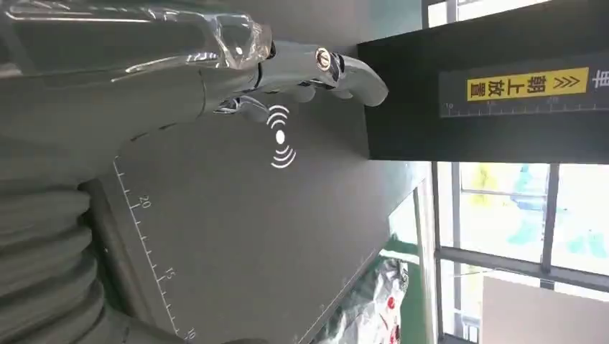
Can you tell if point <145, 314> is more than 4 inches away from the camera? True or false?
true
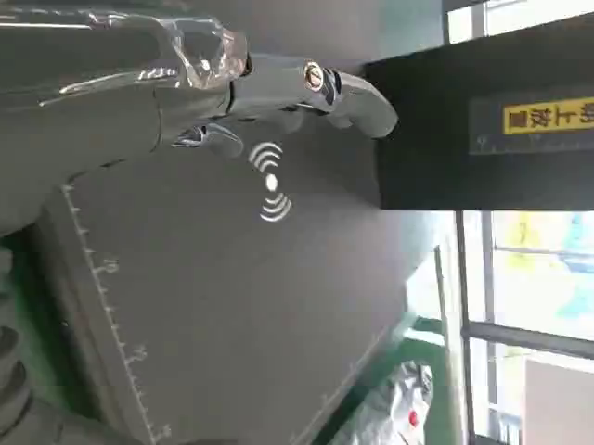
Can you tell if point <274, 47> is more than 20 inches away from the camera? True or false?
false
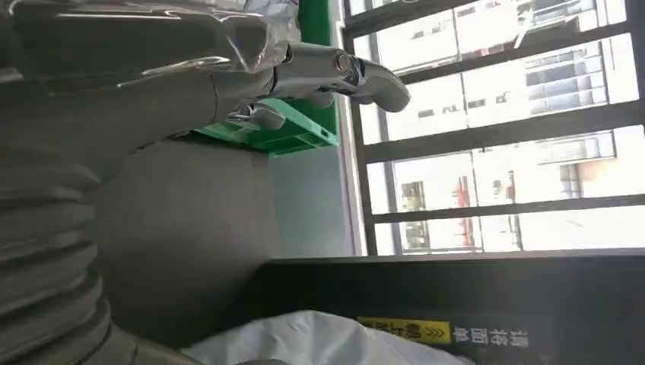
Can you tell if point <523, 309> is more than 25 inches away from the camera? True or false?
false
